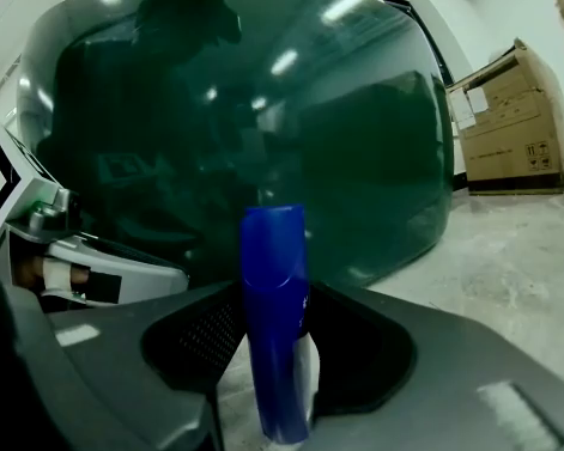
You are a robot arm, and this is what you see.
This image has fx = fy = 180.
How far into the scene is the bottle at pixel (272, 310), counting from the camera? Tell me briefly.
84 mm.
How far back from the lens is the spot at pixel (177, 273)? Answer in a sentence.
That's 128 mm.
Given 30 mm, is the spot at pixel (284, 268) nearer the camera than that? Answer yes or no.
No
